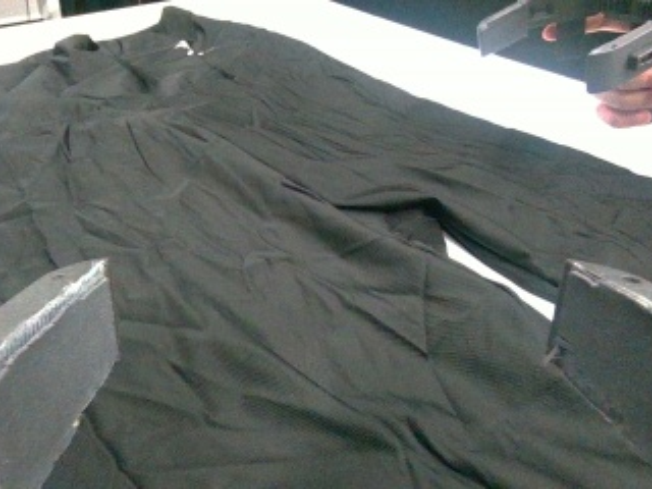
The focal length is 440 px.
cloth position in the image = (x=269, y=253)
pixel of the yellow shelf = Yellow shelf not visible
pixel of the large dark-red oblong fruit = Can't see any large dark-red oblong fruit
